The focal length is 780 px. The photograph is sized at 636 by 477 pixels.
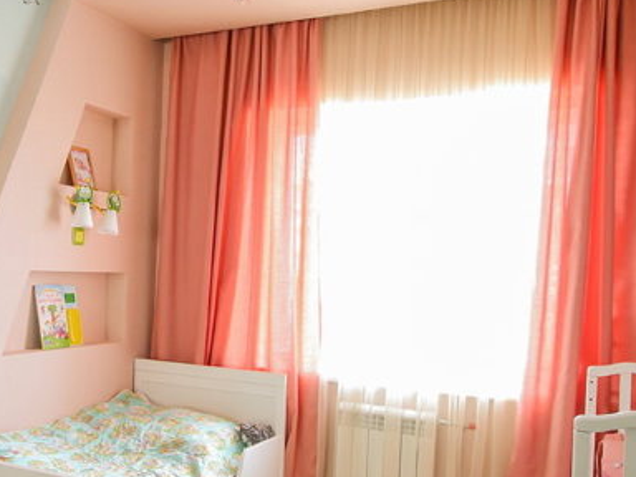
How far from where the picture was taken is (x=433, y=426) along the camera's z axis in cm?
397

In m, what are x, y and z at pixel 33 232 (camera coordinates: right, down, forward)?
(-1.43, -0.03, 3.73)

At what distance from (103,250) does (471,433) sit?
2175 millimetres

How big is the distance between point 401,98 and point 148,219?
64.9 inches

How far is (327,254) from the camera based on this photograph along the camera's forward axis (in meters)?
4.23

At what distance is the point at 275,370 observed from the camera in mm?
4271

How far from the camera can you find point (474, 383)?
394 centimetres

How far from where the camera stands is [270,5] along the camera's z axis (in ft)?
13.3

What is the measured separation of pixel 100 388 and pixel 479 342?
205 centimetres

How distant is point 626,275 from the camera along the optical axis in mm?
3709

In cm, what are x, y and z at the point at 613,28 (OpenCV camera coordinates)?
(127, -91, 375)

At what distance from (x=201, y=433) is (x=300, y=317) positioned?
890mm

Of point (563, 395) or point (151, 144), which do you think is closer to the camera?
point (563, 395)

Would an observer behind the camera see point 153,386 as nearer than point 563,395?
No

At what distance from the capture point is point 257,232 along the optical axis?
4.36m

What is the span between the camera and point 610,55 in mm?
3742

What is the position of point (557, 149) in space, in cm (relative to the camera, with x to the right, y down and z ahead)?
(106, -39, 379)

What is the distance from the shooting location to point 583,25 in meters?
3.81

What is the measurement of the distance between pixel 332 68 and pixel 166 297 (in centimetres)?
160

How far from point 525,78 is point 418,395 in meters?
1.61
